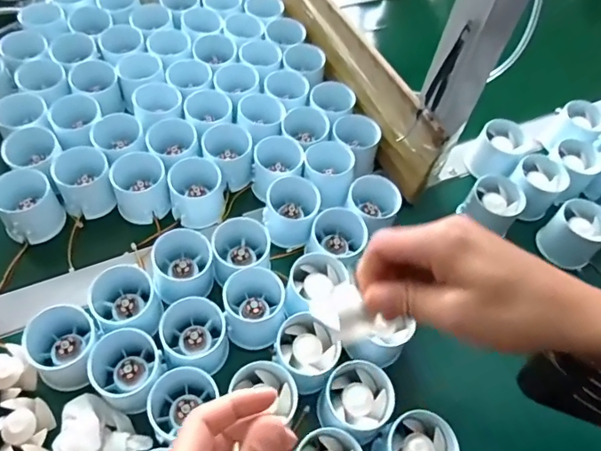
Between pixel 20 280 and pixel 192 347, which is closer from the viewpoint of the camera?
pixel 192 347

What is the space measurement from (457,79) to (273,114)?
0.207 m

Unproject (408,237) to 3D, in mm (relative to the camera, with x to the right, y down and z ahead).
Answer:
(67, 7, 308)

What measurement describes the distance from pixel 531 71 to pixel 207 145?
3.030 feet

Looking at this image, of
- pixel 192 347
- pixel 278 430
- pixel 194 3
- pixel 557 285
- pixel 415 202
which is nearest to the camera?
pixel 278 430

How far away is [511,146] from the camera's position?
0.561 meters

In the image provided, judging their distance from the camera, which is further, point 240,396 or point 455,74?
point 455,74

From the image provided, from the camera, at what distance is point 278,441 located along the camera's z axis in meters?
0.245

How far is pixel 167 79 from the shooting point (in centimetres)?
55.8

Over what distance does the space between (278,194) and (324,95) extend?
157 mm

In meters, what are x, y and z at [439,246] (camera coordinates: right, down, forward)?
(0.083, 0.012, 0.296)

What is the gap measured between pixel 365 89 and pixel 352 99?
0.025 meters

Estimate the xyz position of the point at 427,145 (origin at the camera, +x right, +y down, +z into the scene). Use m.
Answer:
(0.123, -0.078, 0.481)

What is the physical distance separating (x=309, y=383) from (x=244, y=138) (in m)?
0.262

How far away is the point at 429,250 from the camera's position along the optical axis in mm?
301

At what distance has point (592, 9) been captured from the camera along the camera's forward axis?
110.4 cm

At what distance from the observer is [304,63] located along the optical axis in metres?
0.613

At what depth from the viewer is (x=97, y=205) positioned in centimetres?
49.6

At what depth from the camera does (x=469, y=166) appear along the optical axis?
590 millimetres

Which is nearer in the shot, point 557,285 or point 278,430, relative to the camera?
point 278,430

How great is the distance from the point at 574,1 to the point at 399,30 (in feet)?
1.281

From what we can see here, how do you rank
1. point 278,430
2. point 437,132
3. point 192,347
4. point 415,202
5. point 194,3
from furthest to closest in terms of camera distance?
point 194,3 > point 415,202 > point 437,132 > point 192,347 > point 278,430

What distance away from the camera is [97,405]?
1.274 feet
